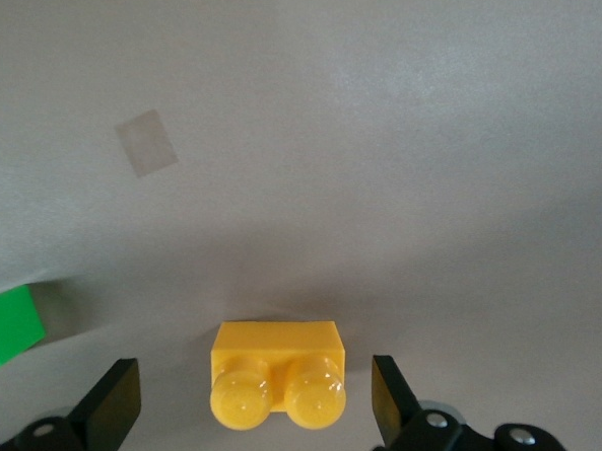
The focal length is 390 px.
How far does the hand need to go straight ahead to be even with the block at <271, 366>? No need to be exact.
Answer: ~2 cm
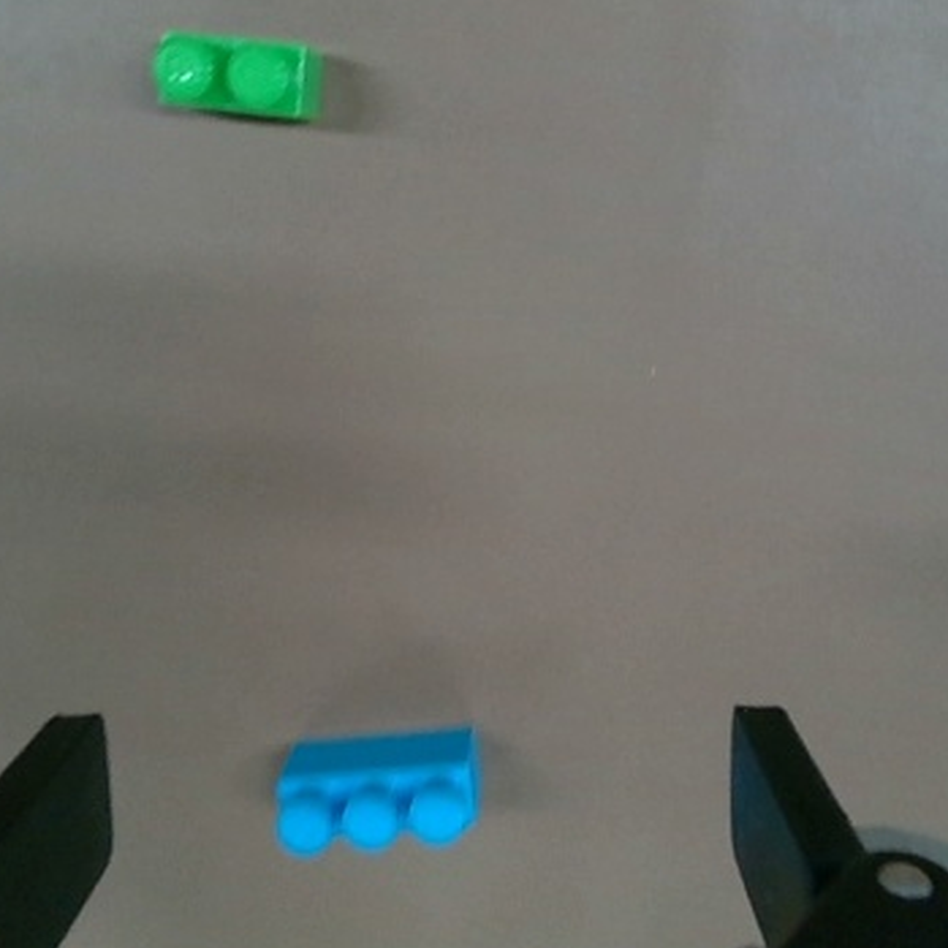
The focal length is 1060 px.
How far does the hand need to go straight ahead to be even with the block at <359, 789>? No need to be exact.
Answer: ~32 cm
